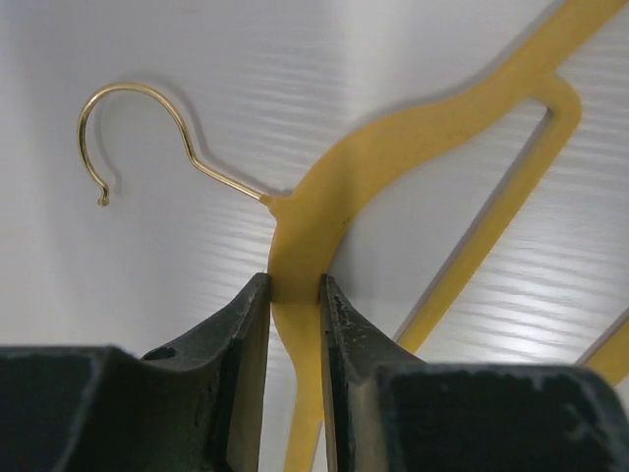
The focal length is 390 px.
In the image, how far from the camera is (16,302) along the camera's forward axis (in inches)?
7.33

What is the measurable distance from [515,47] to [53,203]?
7.21 inches

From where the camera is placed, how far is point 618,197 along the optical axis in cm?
11.9

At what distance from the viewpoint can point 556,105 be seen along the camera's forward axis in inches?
4.51

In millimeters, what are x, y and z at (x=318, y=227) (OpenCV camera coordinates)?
(2, -4, 141)

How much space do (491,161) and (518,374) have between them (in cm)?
10.6

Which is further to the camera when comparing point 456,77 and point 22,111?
point 22,111

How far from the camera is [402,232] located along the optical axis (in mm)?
137

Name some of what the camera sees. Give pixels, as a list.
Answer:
- hanger (339, 177)

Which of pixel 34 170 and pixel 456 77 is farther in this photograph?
pixel 34 170

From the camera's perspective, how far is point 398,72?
0.396ft

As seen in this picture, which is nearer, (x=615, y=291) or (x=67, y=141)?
(x=615, y=291)

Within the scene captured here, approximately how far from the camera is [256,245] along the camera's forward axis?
150 millimetres

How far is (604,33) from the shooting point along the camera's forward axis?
10.7cm

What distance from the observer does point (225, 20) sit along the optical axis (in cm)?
12.6

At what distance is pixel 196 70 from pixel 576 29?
0.387ft

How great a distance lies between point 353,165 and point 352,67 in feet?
0.103

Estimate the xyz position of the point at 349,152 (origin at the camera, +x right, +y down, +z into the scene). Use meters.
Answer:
(0.012, -0.029, 0.130)
